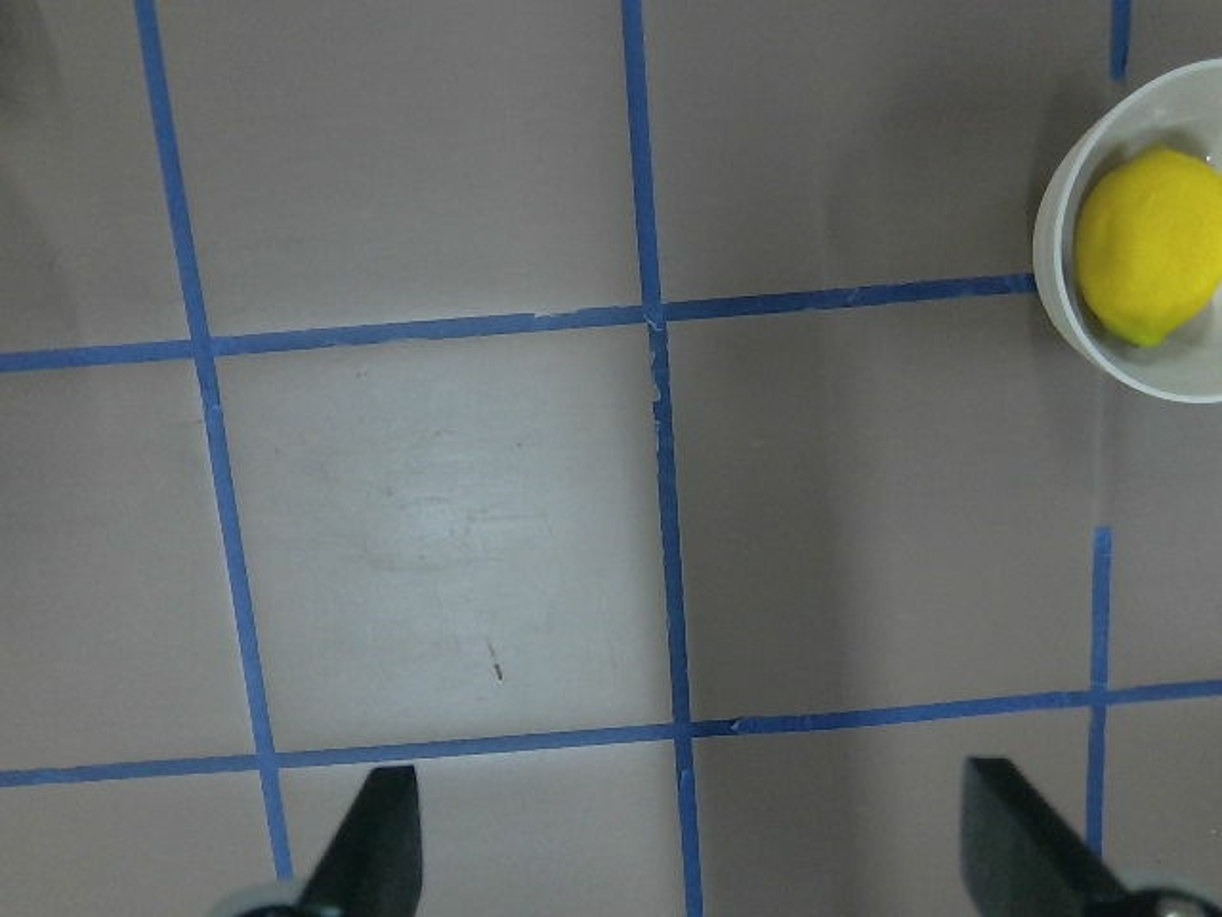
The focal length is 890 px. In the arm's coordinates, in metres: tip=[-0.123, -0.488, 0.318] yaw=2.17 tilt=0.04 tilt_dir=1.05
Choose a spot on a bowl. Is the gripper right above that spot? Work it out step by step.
Bowl: at (1060, 287)
Going straight down, the gripper lands at: (633, 480)
Gap right in the picture ≈ 0.190 m
Gap up in the picture ≈ 0.096 m
Picture right, in the arm's axes = (cos(yaw), sin(yaw)) = (cos(2.17), sin(2.17)) = (-0.564, 0.826)
Picture up, in the arm's axes = (-sin(yaw), cos(yaw)) = (-0.826, -0.564)
Move = gap right × picture right + gap up × picture up = 0.190 × (-0.564, 0.826) + 0.096 × (-0.826, -0.564) = (-0.186, 0.103) m
New position = tip + move = (-0.123, -0.488) + (-0.186, 0.103) = (-0.309, -0.385) m
Length of the move = √((-0.186)² + 0.103²) = 0.213 m
Lined up (within 0.02 m)? 0.213 ≥ 0.02, so no
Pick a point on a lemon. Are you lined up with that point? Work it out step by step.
Lemon: at (1146, 251)
Going straight down, the gripper lands at: (633, 480)
Gap right in the picture ≈ 0.235 m
Gap up in the picture ≈ 0.112 m
Picture right, in the arm's axes = (cos(yaw), sin(yaw)) = (cos(2.17), sin(2.17)) = (-0.564, 0.826)
Picture up, in the arm's axes = (-sin(yaw), cos(yaw)) = (-0.826, -0.564)
Move = gap right × picture right + gap up × picture up = 0.235 × (-0.564, 0.826) + 0.112 × (-0.826, -0.564) = (-0.225, 0.131) m
New position = tip + move = (-0.123, -0.488) + (-0.225, 0.131) = (-0.348, -0.357) m
Length of the move = √((-0.225)² + 0.131²) = 0.260 m
Lined up (within 0.02 m)? 0.260 ≥ 0.02, so no
